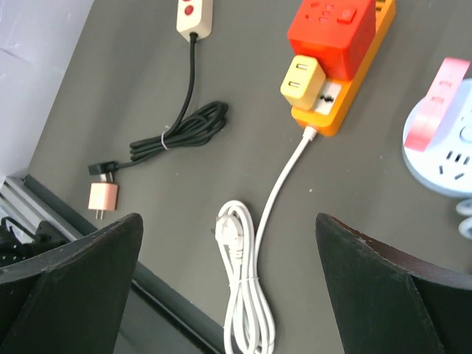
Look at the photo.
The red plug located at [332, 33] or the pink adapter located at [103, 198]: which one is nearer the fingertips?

The red plug

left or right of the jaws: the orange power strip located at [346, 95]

Right

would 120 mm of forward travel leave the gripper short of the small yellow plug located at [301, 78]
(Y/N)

Y

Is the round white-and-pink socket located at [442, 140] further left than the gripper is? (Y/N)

N

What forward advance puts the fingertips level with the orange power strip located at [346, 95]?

177 mm

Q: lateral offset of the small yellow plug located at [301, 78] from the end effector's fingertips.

66 mm right

